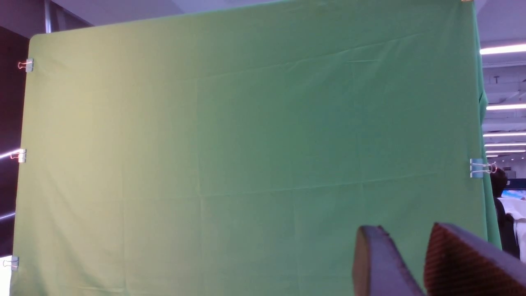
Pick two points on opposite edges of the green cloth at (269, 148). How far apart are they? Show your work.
Real size ≈ 88.8 cm
Edges: (23, 148), (484, 148)
Apparent size = 484 - 23 = 461 px
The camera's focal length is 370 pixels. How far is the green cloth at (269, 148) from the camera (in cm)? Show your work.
Depth = focal length × real size / apparent size = 370 × 88.8 / 461 = 71.3 cm
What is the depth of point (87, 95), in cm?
77.0
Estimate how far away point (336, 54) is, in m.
0.64
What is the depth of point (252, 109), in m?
0.67
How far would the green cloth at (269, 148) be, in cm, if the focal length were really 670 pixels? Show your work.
Depth = focal length × real size / apparent size = 670 × 88.8 / 461 = 129.1 cm
